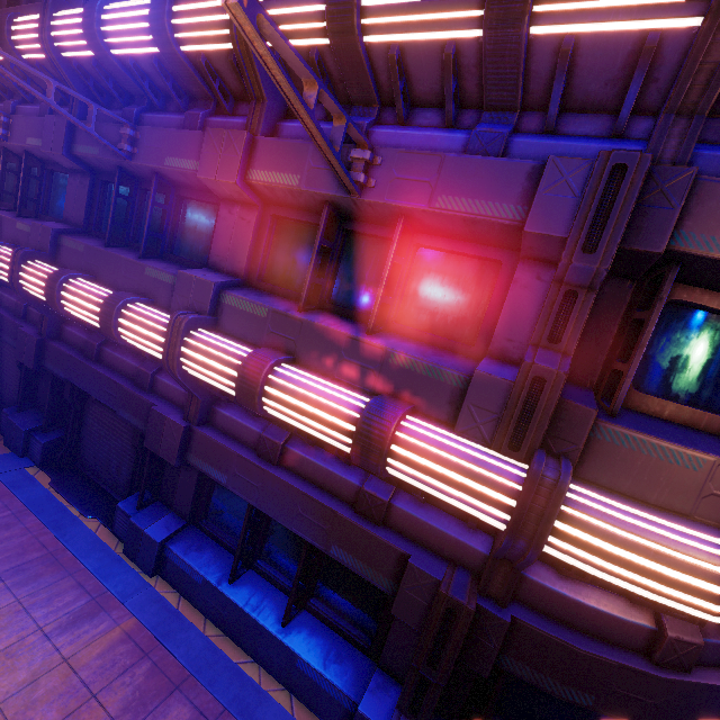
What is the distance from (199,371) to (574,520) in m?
4.92

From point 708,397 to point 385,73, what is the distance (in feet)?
17.6

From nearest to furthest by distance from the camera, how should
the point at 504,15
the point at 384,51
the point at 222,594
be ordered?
1. the point at 504,15
2. the point at 384,51
3. the point at 222,594

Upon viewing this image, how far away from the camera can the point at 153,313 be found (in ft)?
19.3

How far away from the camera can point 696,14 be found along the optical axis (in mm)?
2893

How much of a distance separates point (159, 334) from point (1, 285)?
8117mm

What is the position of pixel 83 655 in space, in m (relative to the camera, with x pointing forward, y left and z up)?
(5.08, 3.90, -4.17)

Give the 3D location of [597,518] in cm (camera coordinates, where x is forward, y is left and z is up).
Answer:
(316, -209, -139)

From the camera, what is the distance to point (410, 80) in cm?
445

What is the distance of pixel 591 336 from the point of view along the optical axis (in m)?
3.92

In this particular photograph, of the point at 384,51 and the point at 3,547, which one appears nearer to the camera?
the point at 384,51

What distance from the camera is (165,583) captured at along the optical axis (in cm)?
650

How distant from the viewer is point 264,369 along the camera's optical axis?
182 inches

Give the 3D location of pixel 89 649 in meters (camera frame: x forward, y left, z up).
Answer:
(5.16, 3.88, -4.16)

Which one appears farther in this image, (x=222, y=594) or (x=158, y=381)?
(x=158, y=381)

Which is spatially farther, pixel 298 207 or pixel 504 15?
pixel 298 207

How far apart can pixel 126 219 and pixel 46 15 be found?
3.66 metres

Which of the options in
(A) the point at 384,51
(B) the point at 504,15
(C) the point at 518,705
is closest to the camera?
(B) the point at 504,15

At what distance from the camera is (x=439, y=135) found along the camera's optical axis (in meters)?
4.46

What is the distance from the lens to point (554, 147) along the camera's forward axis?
12.9ft

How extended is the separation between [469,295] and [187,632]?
6.77 meters

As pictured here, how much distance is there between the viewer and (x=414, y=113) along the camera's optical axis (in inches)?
187

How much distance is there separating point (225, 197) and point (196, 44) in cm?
208
